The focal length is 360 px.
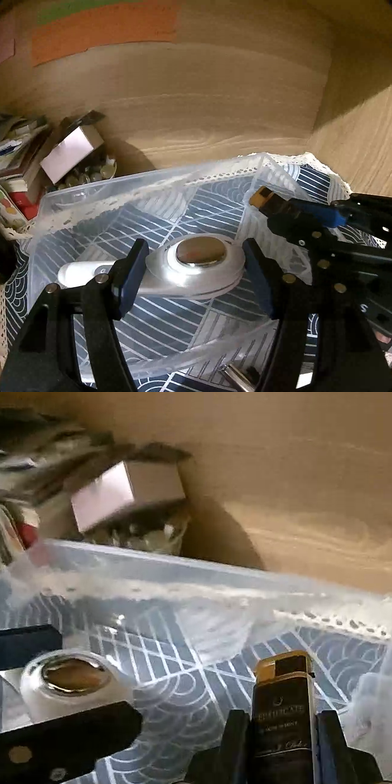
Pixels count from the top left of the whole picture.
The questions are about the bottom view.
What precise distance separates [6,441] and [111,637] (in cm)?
20.6

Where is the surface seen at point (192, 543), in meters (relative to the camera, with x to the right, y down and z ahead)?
(-0.004, -0.043, 0.358)

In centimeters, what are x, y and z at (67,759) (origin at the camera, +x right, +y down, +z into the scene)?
(-3.9, 4.6, 9.2)

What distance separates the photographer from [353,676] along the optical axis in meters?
0.21

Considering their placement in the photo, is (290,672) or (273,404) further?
(273,404)

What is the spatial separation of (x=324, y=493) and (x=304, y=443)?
43 mm

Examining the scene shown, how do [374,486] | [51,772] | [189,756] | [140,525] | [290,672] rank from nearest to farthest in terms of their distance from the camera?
[51,772] < [290,672] < [189,756] < [374,486] < [140,525]

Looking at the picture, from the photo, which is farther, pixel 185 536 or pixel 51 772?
pixel 185 536

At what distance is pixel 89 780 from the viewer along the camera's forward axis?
0.18 metres

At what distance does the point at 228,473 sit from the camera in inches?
11.75

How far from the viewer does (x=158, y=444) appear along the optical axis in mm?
281

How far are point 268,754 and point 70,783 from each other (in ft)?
0.46

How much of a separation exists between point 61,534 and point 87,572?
2.55 inches

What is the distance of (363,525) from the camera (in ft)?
0.84

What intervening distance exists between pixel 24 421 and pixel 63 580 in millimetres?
172

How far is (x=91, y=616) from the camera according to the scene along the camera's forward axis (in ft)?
0.96

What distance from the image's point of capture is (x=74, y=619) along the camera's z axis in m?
0.29

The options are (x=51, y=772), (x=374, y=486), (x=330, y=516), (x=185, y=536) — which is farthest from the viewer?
(x=185, y=536)

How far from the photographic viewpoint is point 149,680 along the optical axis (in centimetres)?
23.5

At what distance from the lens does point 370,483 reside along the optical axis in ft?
0.78

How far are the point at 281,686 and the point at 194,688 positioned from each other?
11.3cm

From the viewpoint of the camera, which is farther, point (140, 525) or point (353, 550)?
point (140, 525)

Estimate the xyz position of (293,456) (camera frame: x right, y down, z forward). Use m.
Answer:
(0.069, -0.101, 0.260)
